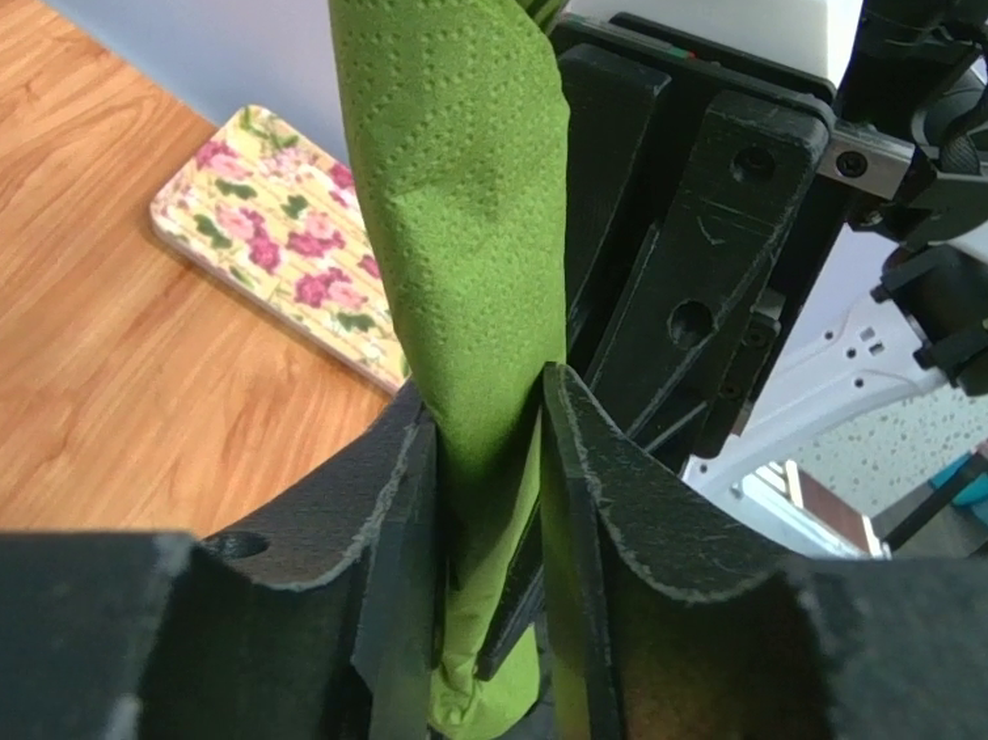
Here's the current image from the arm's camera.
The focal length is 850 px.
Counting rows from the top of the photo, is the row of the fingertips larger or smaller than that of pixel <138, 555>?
smaller
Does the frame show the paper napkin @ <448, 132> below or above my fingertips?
above
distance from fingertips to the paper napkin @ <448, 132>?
approx. 0.060 metres
